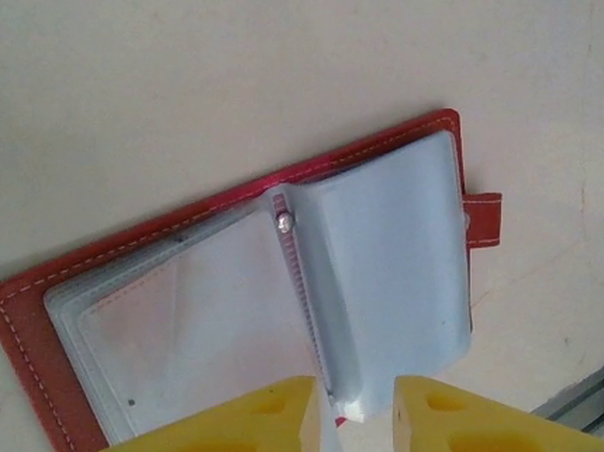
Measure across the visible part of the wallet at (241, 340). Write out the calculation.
Actual size ≈ 16.9 cm
Opposite edges: (40, 419), (499, 240)
Size in pixels = √((499 − 40)² + (419 − 240)²) = 493 px
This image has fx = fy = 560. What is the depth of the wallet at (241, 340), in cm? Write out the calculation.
Depth = focal length × actual size ÷ size in pixels = 560 × 16.9 ÷ 493 = 19.2 cm
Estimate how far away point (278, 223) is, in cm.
16.7
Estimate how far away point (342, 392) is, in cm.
19.8
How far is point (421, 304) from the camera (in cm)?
20.2
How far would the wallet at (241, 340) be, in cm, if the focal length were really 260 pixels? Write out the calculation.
Depth = focal length × actual size ÷ size in pixels = 260 × 16.9 ÷ 493 = 8.9 cm
